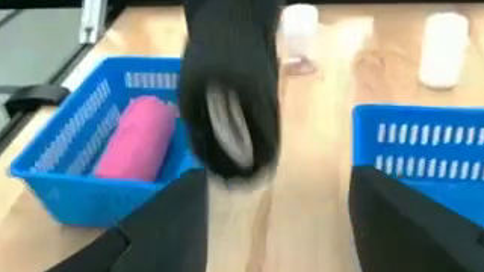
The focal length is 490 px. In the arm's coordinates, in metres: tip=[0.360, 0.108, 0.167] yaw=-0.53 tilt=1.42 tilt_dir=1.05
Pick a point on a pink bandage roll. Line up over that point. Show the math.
Pink bandage roll: pixel (135, 150)
Spot straight below the gripper: below the picture
Offset right in the picture ≈ -0.087 m
Offset up in the picture ≈ 0.197 m
Picture right, in the arm's axes = (cos(yaw), sin(yaw)) = (cos(-0.53), sin(-0.53)) = (0.863, -0.506)
Picture up, in the arm's axes = (-sin(yaw), cos(yaw)) = (0.506, 0.863)
Move = offset right × picture right + offset up × picture up = -0.087 × (0.863, -0.506) + 0.197 × (0.506, 0.863) = (0.025, 0.214) m
Target = tip + move = (0.360, 0.108) + (0.025, 0.214) = (0.385, 0.322) m
Length of the move = √(0.025² + 0.214²) = 0.215 m
Lined up already (within 0.02 m)? 0.215 ≥ 0.02, so no
